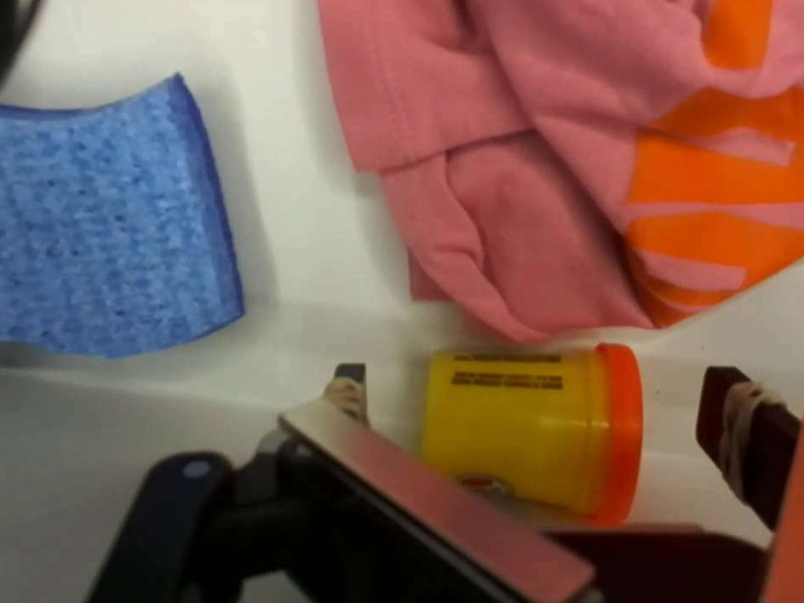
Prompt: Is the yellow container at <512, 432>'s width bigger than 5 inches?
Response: no

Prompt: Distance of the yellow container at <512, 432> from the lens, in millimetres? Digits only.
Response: 166

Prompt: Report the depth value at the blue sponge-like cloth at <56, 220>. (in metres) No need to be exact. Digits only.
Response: 0.15

